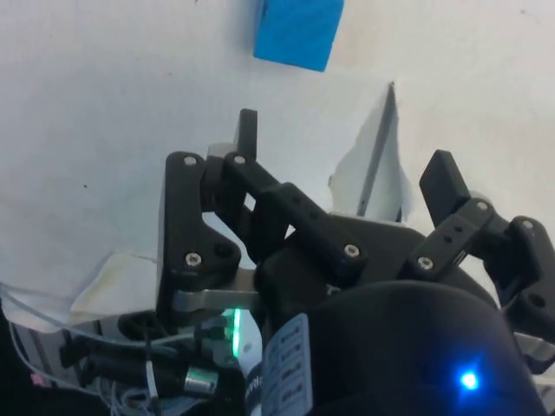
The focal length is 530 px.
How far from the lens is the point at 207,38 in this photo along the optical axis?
39.0cm

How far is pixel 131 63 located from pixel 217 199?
0.860 feet

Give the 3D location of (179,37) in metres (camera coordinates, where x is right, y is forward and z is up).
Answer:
(-0.074, 0.390, 0.132)

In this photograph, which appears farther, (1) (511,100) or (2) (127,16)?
(1) (511,100)

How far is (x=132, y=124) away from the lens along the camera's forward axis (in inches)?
17.42

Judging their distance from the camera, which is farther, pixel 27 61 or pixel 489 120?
pixel 489 120

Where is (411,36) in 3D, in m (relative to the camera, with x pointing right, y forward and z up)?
(0.097, 0.388, 0.132)

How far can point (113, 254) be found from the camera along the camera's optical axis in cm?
54.8

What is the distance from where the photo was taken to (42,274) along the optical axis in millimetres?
573

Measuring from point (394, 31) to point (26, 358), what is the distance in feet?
1.999

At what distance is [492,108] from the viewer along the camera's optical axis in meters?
0.428

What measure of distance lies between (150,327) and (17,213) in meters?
0.198

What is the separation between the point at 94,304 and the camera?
1.916 ft

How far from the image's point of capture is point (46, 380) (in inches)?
28.44

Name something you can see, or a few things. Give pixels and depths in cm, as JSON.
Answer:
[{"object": "blue cube", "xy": [299, 31], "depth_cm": 33.3}]

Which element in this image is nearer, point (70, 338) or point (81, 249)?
point (81, 249)

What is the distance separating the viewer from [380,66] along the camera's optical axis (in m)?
0.404

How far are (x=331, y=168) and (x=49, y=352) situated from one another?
0.452m
